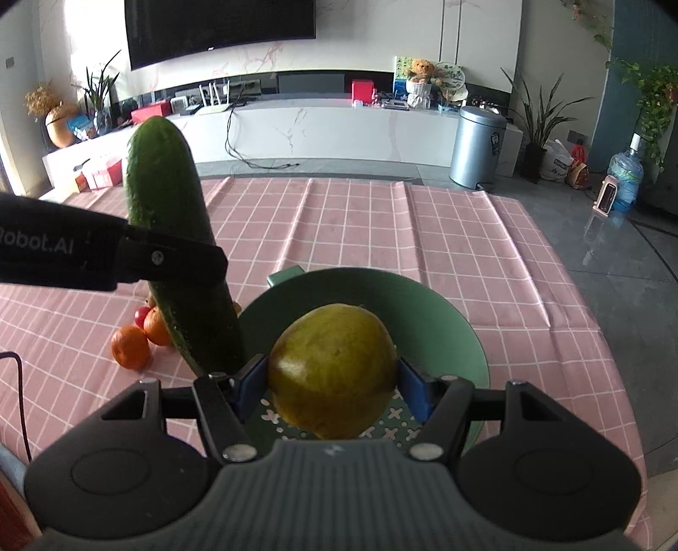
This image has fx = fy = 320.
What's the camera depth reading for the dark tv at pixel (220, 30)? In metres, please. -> 1.3 m, roughly.
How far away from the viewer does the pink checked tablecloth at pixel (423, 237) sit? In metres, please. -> The pink checked tablecloth at pixel (423, 237) sits about 0.5 m away.
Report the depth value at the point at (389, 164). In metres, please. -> That's 1.7 m.
